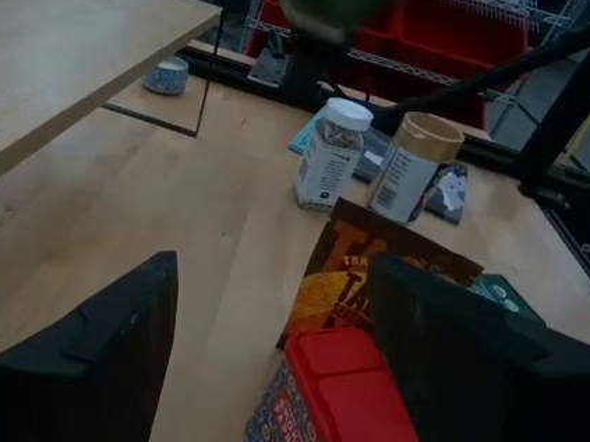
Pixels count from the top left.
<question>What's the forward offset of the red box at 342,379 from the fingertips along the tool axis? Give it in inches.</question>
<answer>2.5 in.</answer>
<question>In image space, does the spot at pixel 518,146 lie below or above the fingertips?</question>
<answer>Above.</answer>
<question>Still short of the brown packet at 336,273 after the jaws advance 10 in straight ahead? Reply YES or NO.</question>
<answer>NO.</answer>
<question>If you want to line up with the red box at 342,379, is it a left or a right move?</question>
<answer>Right.</answer>
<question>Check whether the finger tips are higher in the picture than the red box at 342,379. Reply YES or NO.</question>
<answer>YES.</answer>
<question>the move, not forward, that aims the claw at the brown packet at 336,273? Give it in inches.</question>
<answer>1.9 in right, 3.0 in down.</answer>
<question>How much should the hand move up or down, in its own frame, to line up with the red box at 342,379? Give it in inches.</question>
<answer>3.6 in down.</answer>
